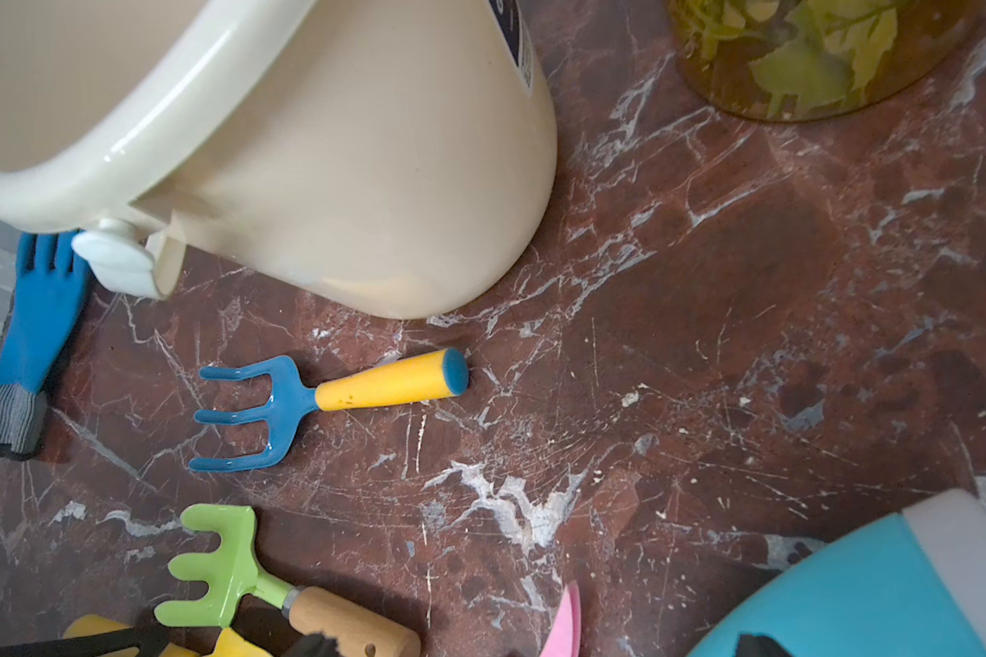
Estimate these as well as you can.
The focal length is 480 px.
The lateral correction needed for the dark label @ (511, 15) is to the left.
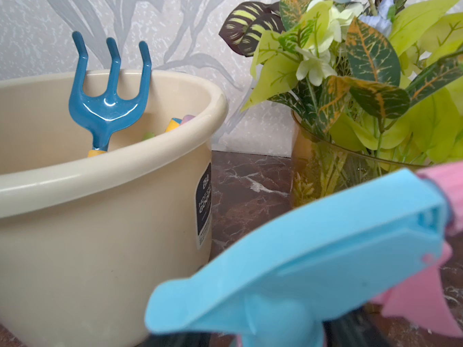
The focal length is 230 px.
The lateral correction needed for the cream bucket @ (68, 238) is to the left.
